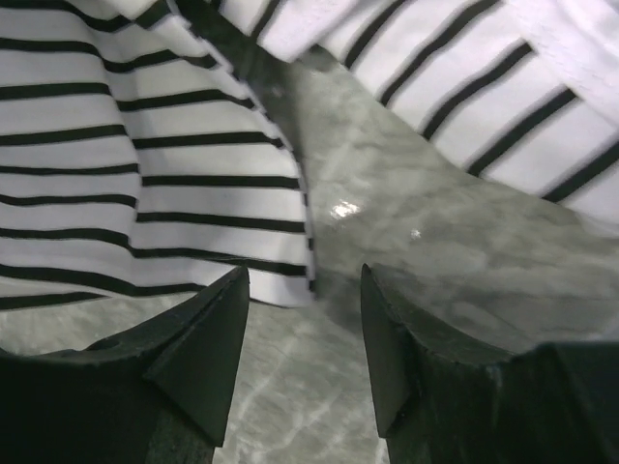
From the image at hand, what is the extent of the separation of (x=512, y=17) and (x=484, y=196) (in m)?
0.052

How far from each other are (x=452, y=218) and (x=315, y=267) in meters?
0.060

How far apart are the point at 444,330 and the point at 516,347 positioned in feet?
0.205

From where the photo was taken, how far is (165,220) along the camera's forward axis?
190 millimetres

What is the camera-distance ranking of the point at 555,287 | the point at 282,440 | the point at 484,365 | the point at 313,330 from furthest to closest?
the point at 282,440 > the point at 313,330 > the point at 555,287 > the point at 484,365

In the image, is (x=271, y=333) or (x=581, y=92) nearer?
(x=581, y=92)

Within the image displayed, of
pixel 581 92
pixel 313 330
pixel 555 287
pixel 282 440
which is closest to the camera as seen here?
pixel 581 92

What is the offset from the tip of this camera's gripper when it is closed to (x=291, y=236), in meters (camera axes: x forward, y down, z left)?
(0.014, -0.016, 0.006)

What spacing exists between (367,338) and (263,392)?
93 mm

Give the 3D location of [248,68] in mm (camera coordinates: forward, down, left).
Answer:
(153, -66, 28)

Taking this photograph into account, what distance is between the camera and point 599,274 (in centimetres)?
11.4

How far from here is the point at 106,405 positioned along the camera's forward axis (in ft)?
0.175

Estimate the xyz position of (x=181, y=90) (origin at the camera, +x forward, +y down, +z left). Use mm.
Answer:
(167, -62, 60)

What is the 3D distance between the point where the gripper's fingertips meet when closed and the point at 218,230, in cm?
5.5

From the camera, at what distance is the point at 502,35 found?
0.106 m

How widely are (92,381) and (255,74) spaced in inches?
5.24

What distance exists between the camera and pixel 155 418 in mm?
65

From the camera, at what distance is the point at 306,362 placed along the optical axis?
0.177m

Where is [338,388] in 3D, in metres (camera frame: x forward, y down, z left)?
(0.172, 0.071, -0.009)

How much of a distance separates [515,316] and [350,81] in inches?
3.91

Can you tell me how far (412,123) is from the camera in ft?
0.409

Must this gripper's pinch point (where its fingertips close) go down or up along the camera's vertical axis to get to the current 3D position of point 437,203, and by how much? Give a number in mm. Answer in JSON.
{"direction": "up", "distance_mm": 28}

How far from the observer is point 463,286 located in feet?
0.439

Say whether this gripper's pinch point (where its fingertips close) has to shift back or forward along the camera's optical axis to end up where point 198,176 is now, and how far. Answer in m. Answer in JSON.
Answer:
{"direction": "forward", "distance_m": 0.028}

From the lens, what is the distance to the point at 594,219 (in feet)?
0.362

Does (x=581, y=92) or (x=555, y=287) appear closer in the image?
(x=581, y=92)
